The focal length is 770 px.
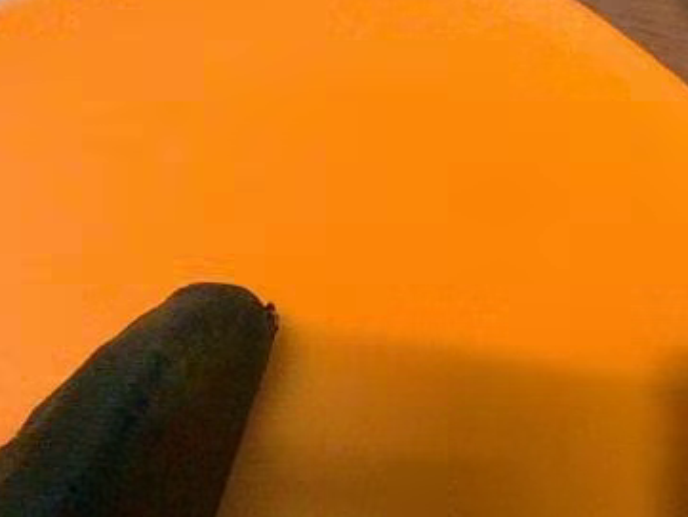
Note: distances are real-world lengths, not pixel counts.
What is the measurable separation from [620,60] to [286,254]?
0.08m

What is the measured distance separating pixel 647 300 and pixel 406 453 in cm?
4.6

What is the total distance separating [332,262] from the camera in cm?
11.6

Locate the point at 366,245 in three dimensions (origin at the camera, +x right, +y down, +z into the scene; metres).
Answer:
(0.004, -0.002, 0.118)

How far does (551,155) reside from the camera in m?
0.13

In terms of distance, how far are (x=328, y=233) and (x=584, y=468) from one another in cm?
5.1

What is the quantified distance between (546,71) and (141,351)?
9.1cm

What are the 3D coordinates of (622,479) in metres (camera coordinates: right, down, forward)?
(0.036, 0.029, 0.096)

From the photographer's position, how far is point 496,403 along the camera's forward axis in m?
0.10

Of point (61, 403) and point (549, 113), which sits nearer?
point (61, 403)

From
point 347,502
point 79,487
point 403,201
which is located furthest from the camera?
point 403,201

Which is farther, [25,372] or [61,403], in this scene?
[25,372]

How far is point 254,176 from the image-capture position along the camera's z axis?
0.12 meters

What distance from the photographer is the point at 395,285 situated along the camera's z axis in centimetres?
11.5

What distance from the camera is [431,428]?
10.2cm

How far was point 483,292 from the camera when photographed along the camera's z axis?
0.12 meters

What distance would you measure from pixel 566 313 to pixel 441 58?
5.2 centimetres

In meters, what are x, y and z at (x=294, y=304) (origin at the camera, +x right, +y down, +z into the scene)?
(-0.007, 0.007, 0.112)

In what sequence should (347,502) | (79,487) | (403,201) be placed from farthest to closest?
(403,201) → (347,502) → (79,487)

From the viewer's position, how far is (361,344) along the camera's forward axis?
0.11 metres

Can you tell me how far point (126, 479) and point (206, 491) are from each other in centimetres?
1.8

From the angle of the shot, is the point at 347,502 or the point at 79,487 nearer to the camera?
the point at 79,487

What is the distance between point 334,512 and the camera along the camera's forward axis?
3.70 inches
